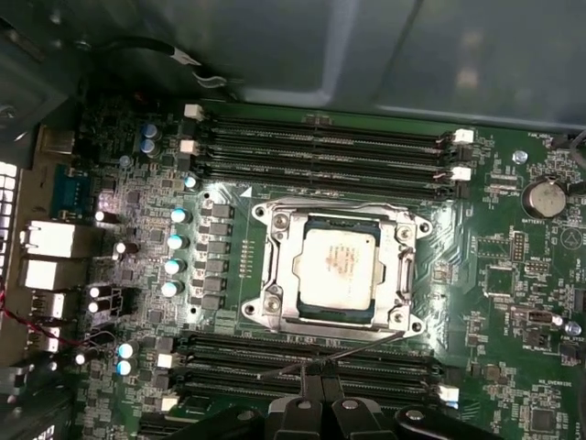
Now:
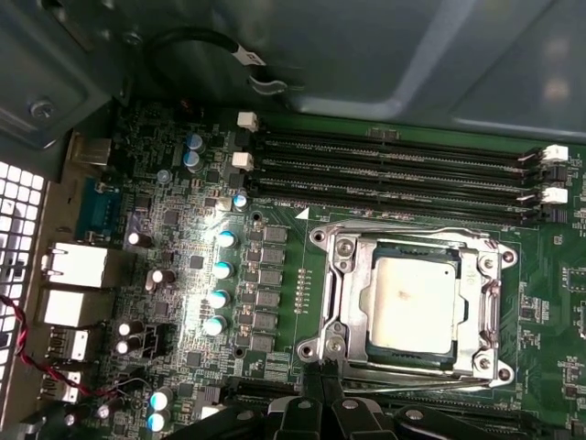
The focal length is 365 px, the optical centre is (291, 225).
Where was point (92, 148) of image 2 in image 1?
[59, 138]
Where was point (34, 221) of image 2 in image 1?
[10, 203]
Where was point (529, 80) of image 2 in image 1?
[425, 75]
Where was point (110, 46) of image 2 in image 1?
[61, 54]
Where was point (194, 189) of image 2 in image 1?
[152, 172]
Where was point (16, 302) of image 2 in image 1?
[1, 271]
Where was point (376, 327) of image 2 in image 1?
[307, 288]
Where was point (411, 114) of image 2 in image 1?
[339, 102]
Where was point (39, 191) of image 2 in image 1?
[14, 177]
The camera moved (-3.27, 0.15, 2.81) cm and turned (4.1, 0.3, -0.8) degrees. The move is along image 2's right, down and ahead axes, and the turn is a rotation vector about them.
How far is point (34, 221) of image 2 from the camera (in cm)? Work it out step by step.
Match in image 1: (10, 203)
Lens distortion: small
Without the rotation = (10, 203) rotated by (-4.1, -0.3, 0.8) degrees = (8, 225)
Parallax in x = 8 - 34 = -26 px
Pixels from centre = 8 - 291 = -283 px
Depth = (focal length × move right - pixels from centre × move ahead) / parallax = (365 × (-3.27) - (-283) × 2.81) / (-26) = (-1193.55 - (-795.23)) / (-26) = -398.32 / (-26) = 15.3 cm
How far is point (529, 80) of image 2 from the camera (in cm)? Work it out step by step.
Match in image 1: (425, 75)
Lens distortion: small
Without the rotation = (425, 75) rotated by (-4.1, -0.3, 0.8) degrees = (421, 107)
Parallax in x = 421 - 529 = -108 px
Pixels from centre = 421 - 291 = 130 px
Depth = (focal length × move right - pixels from centre × move ahead) / parallax = (365 × (-3.27) - 130 × 2.81) / (-108) = (-1193.55 - 365.3) / (-108) = -1558.85 / (-108) = 14.4 cm
